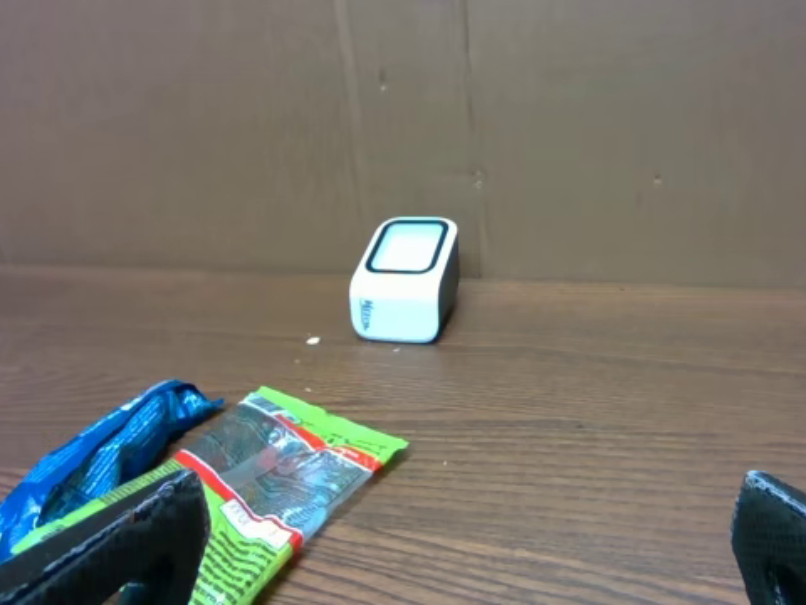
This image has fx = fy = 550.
### tcp to the blue packet at x=120, y=446 along the approach axis, how far
Give it in millimeters.
The remaining forward travel before the fingers are even with the blue packet at x=120, y=446 is 211 mm.

### L/R offset to the blue packet at x=120, y=446 from the tips in millimeters?
Lining my fingers up with the blue packet at x=120, y=446 takes a sideways move of 231 mm to the left.

